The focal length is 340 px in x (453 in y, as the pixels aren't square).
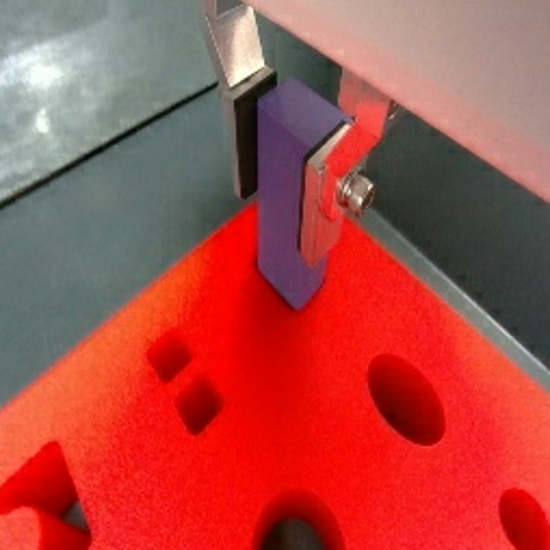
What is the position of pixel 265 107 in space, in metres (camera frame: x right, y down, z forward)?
(-0.004, -0.050, 0.133)

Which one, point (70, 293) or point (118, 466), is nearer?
point (118, 466)

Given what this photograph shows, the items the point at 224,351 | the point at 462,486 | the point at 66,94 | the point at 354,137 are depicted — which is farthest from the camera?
the point at 66,94

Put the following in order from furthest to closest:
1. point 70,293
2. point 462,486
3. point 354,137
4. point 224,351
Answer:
point 70,293
point 224,351
point 462,486
point 354,137

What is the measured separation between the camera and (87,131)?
311mm

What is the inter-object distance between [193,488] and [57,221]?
22.8 centimetres

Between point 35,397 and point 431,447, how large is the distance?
18.0 centimetres

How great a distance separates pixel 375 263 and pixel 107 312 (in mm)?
183

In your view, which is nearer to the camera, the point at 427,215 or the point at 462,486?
the point at 462,486

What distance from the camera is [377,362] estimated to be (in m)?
0.167

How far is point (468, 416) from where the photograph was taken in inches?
5.91

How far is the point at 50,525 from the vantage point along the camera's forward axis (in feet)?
0.451

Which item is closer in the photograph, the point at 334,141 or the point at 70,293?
the point at 334,141

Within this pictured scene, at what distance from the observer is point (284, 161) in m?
0.136

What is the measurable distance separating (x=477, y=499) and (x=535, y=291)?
123 mm

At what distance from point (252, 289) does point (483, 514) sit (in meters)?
0.125

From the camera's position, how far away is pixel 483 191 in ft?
0.707

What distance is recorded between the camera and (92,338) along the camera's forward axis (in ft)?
0.554

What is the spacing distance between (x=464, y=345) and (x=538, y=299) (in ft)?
0.267

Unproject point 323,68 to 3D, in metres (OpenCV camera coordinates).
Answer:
(0.042, -0.133, 0.289)

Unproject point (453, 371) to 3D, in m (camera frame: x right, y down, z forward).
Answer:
(0.085, 0.034, 0.160)

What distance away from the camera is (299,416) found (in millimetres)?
151

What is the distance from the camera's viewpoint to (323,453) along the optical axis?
0.470 ft
